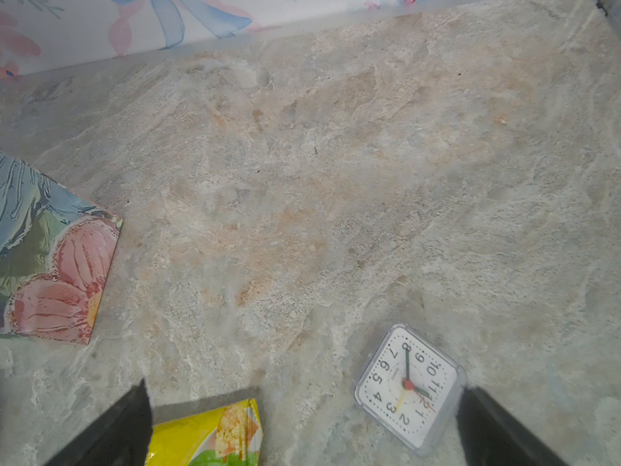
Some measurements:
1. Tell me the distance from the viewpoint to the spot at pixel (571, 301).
About 24.5 cm.
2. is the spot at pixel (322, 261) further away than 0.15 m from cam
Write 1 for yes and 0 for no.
1
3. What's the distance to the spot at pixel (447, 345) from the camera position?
24.6 cm, roughly.
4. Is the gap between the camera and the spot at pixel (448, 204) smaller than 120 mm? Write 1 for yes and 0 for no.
0
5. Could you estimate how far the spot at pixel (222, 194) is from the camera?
The camera is 31.6 cm from the spot at pixel (222, 194).
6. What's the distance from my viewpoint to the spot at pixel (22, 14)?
About 37.6 cm.
